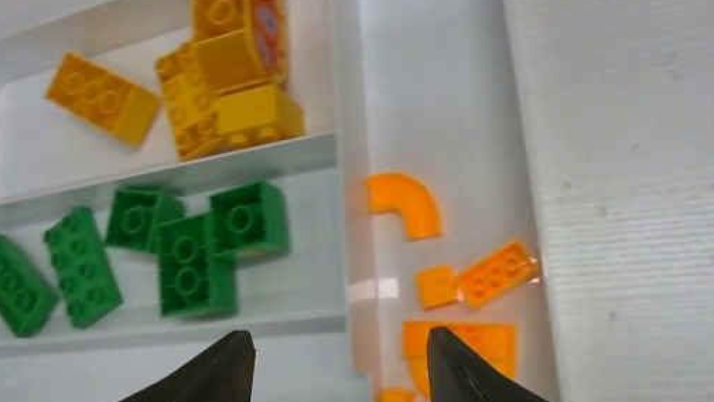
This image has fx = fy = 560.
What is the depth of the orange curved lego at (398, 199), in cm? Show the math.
True size ≈ 4.1 cm
Edges: (368, 178), (441, 229)
Size in the image = sqrt((441 - 368)^2 + (229 - 178)^2) = 89 px
Depth = focal length * true size / size in the image = 560 * 4.1 / 89 = 25.8 cm
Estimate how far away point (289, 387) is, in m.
0.268
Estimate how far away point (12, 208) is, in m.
0.316
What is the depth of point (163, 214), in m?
0.280
